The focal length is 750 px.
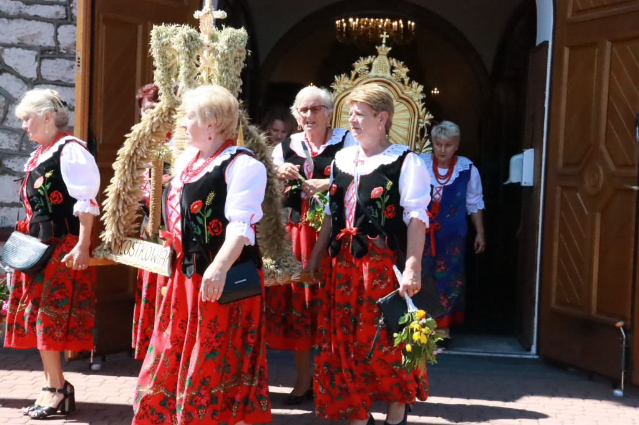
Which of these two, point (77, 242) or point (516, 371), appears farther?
point (516, 371)

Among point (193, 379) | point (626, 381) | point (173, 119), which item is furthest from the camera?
point (626, 381)

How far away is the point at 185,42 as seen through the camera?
364cm

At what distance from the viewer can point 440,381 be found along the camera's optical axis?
5121mm

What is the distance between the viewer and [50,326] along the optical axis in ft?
13.4

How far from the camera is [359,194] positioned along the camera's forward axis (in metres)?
3.74

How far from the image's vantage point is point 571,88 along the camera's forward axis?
5398 millimetres

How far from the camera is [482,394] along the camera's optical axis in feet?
15.8

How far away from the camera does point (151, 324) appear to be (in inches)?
163

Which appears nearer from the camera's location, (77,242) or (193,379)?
(193,379)

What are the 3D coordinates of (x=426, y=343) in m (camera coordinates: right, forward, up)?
(0.50, 3.49, -0.61)

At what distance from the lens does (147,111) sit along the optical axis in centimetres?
387

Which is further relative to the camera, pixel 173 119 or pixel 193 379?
pixel 173 119

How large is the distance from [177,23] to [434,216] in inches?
97.5

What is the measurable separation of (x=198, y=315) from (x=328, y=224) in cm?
98

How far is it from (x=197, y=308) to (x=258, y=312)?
0.30 metres

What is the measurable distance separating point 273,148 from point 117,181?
3.38 feet

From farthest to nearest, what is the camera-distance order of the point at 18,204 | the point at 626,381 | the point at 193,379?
the point at 18,204 > the point at 626,381 > the point at 193,379

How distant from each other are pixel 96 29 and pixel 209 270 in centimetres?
259

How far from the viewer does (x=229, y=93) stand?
3.35 metres

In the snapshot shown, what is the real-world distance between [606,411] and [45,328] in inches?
132

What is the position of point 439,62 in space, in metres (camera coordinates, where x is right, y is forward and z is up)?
(1.61, 10.07, 2.03)

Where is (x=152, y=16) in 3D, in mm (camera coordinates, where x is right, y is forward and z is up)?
(-1191, 5332, 1401)
